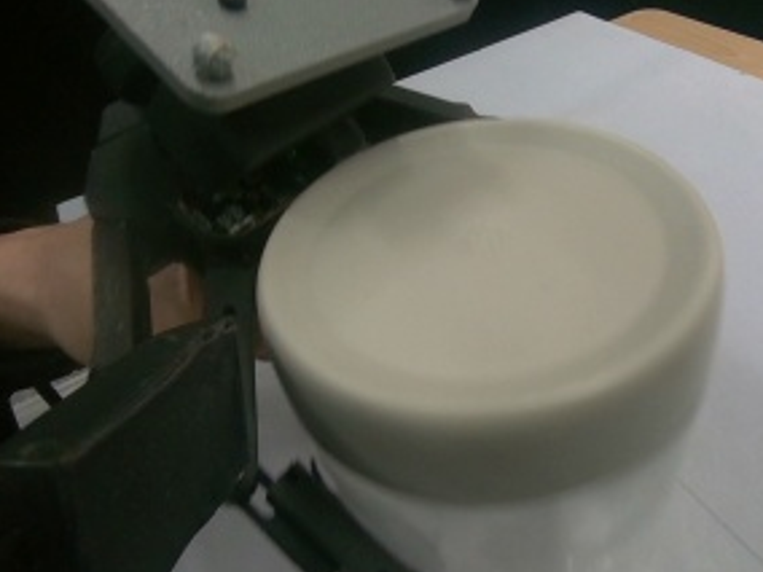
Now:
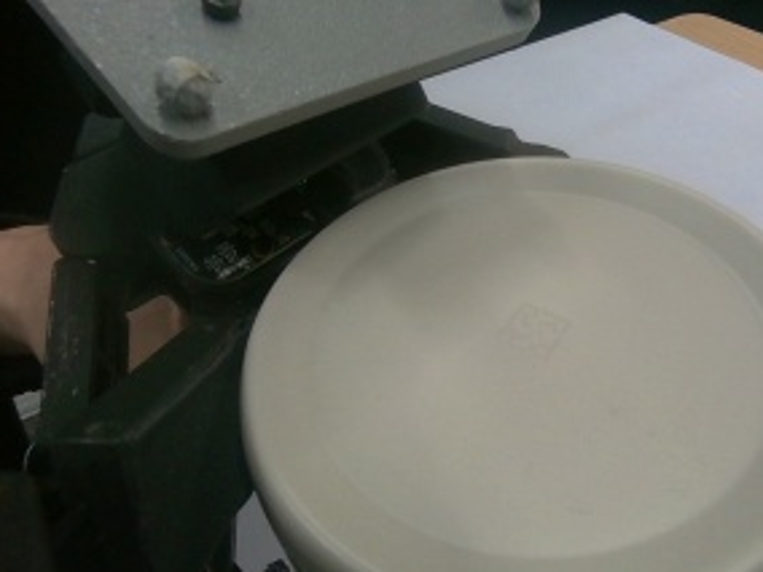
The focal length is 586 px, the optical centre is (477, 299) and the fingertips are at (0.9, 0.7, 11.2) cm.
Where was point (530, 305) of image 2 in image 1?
[482, 225]
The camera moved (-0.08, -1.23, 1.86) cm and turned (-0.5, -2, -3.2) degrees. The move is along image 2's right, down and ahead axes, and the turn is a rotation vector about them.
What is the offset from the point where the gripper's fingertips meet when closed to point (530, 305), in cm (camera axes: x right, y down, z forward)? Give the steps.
In image 1: (482, 225)
Lens distortion: small
With the camera's turn undone = (482, 225) rotated by (0.5, 2, 3.2) degrees = (507, 221)
Disparity in y = 221 - 305 = -84 px
Pixels from centre = 221 - 299 = -78 px
Depth = (focal length × move down - pixels from centre × move ahead) / disparity = (586 × (-1.23) - (-78) × 1.86) / (-84) = (-720.78 - (-145.08)) / (-84) = -575.7 / (-84) = 6.9 cm
Right of the camera = (x - centre x) × depth / focal length = (530 - 477) × 6.9 / 586 = 0.6 cm
Down from the camera = (y - centre y) × depth / focal length = (305 - 299) × 6.9 / 586 = 0.1 cm
From the fingertips = (right, down, depth) - fingertips = (0.6, 0.1, 6.9) - (0.9, 0.7, 11.2) = (-0.3, -0.6, -4.3) cm
Would the fingertips close on that exact spot? no
